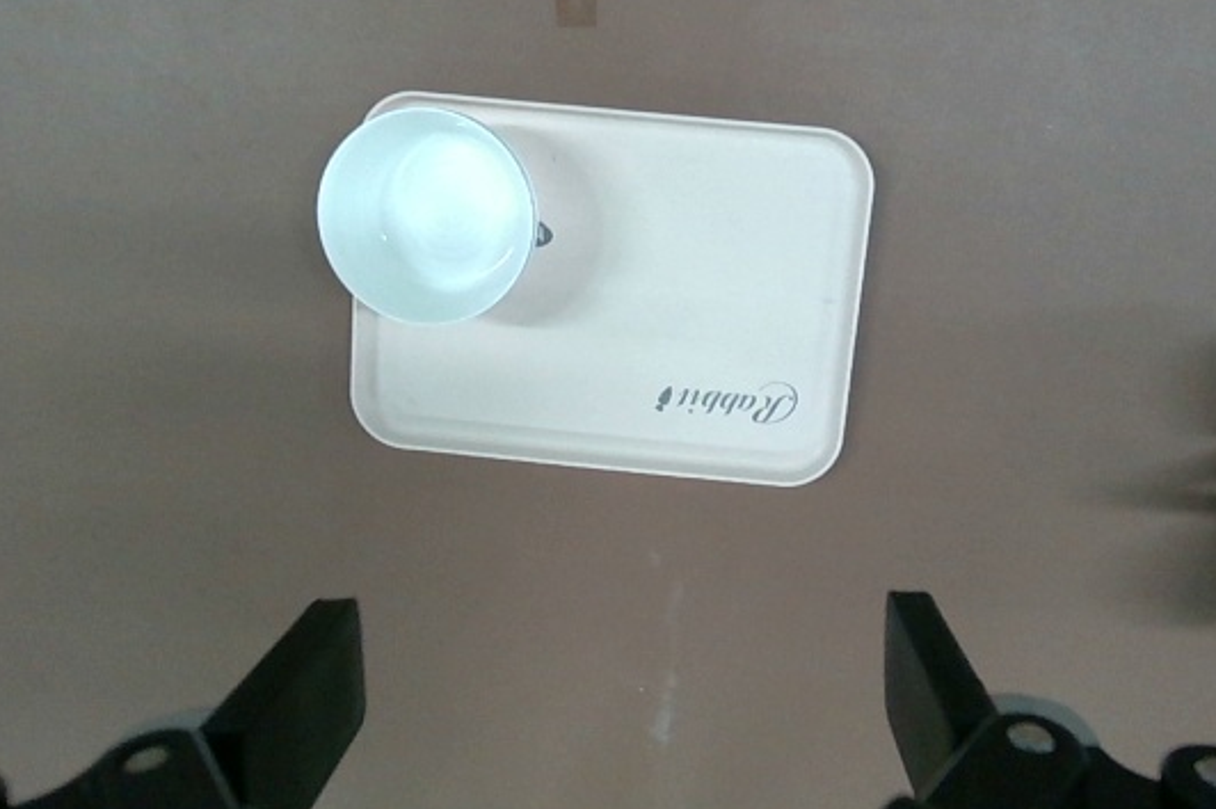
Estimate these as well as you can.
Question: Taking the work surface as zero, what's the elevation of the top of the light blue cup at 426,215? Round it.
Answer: ~6 centimeters

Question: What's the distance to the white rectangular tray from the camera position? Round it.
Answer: ~54 centimeters

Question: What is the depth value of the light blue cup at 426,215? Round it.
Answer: ~52 centimeters

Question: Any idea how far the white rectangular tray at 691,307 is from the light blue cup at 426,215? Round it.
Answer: ~17 centimeters

